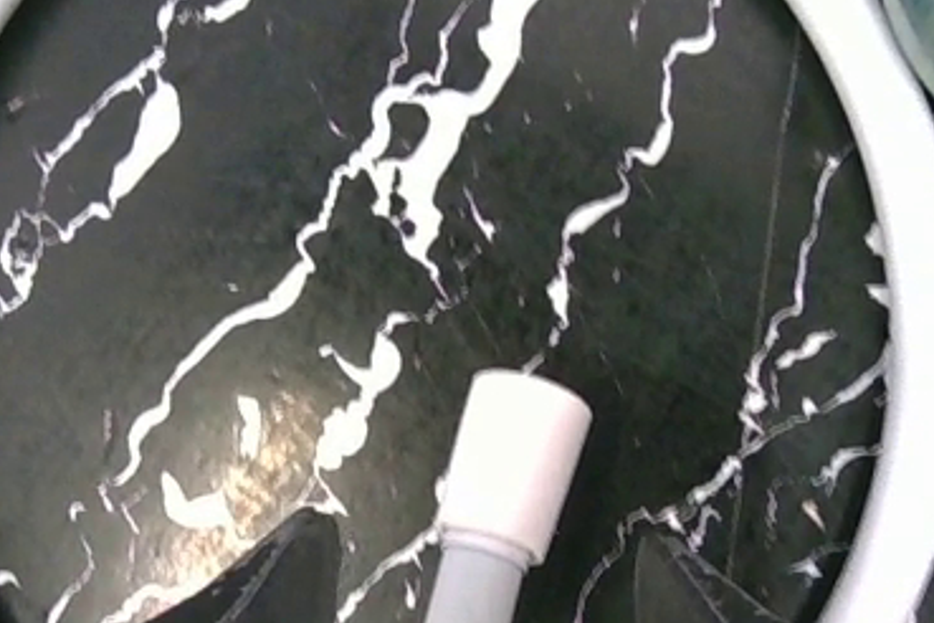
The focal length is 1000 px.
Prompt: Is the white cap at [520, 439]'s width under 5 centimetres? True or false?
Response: true

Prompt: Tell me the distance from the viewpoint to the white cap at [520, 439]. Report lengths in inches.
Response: 7

